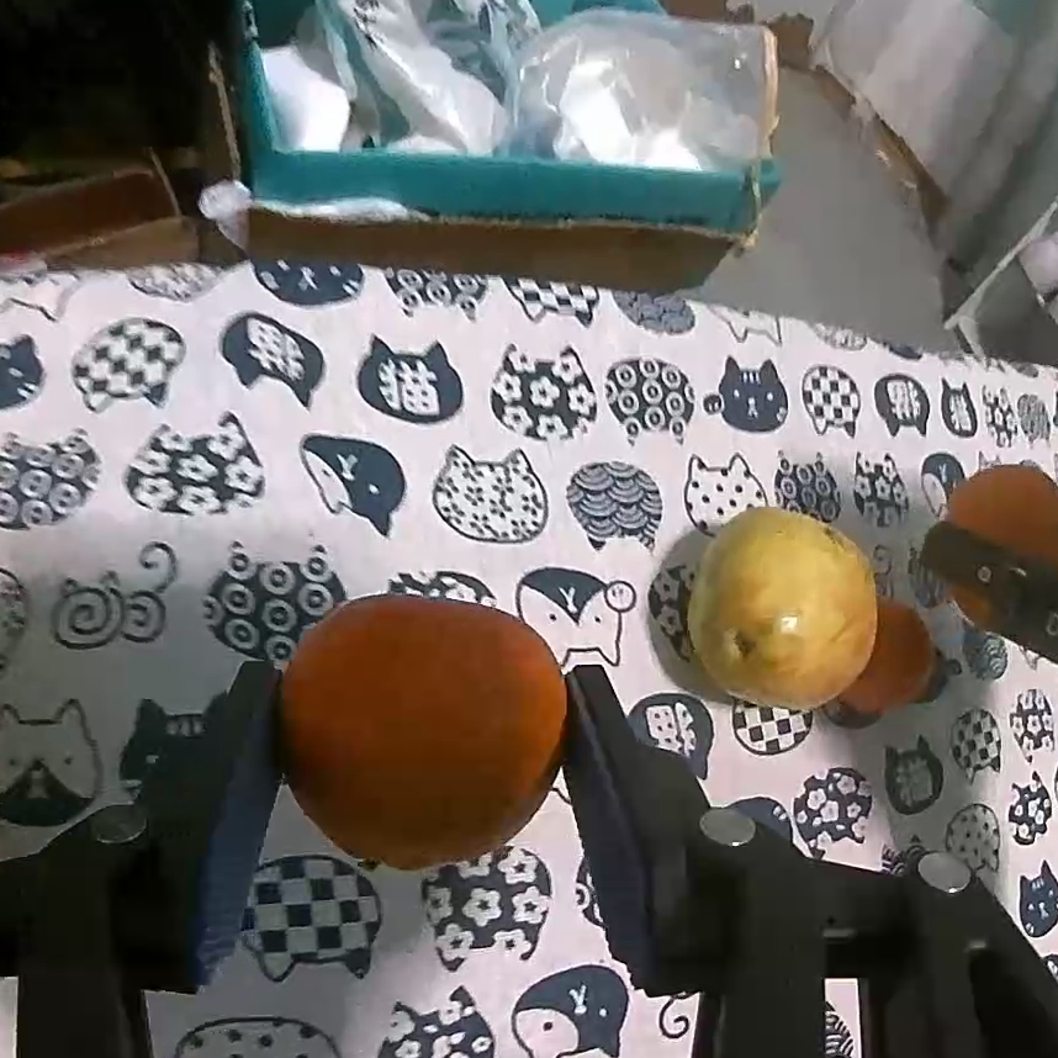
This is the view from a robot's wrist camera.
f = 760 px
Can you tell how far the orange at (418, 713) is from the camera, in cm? 9.8
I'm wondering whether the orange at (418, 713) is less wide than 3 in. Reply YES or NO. YES
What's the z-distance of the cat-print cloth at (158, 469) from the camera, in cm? 21.7
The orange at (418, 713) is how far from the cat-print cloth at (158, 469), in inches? 5.8
